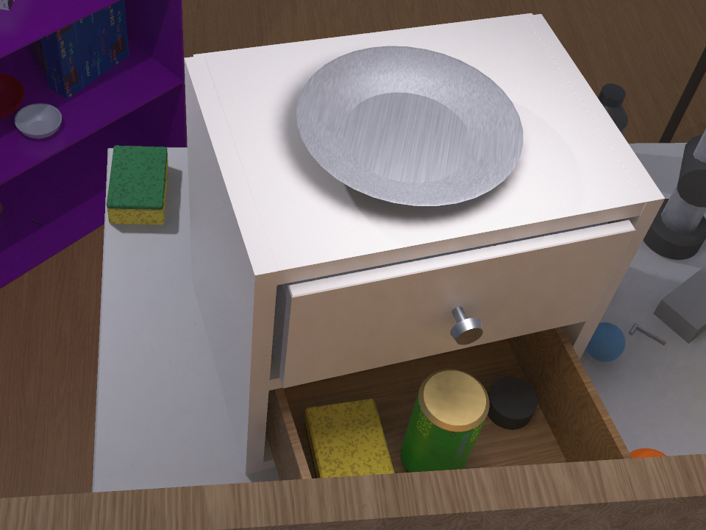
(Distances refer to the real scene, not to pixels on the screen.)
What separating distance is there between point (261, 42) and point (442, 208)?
2.127m

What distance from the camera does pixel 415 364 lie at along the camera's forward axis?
41.60 inches

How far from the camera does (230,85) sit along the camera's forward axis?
849 millimetres

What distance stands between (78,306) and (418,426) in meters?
1.438

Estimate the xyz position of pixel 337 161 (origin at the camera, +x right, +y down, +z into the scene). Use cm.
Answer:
(-1.2, -8.3, 78.7)

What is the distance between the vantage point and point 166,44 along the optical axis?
218.5 cm

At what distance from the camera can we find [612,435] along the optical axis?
2.966ft

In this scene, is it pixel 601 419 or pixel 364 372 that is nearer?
pixel 601 419

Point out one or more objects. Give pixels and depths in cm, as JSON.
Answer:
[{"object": "can", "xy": [444, 422], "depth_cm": 87.6}, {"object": "ball", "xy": [607, 342], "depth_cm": 107.9}]

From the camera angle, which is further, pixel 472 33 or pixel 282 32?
pixel 282 32

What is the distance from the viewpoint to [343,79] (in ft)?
2.781

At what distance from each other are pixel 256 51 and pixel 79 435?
51.66 inches

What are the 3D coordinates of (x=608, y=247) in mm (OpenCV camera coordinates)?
(217, -15, 830)

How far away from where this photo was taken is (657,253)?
121.7 centimetres

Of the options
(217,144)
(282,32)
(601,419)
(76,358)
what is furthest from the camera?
(282,32)

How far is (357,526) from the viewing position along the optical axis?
41.4 centimetres

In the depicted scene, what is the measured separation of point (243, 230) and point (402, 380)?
0.357 m

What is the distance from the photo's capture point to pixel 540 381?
1027 mm
